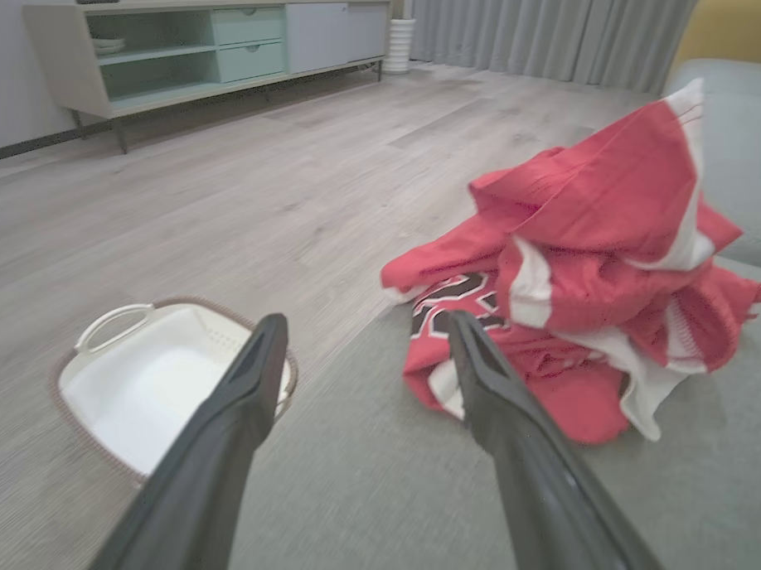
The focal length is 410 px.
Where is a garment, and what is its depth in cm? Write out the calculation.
Pixel: (580, 281)
Opposite edges: (405, 382), (741, 230)
Span in pixels = √((741 − 405)² + (382 − 230)²) = 369 px
Physical span ≈ 18.6 cm
Depth = focal length × physical span ÷ span in pixels = 410 × 18.6 ÷ 369 = 20.7 cm
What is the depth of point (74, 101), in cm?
152.6
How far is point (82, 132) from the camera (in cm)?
173.0
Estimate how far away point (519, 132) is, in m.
1.967
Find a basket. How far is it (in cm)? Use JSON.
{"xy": [150, 379], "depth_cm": 59.8}
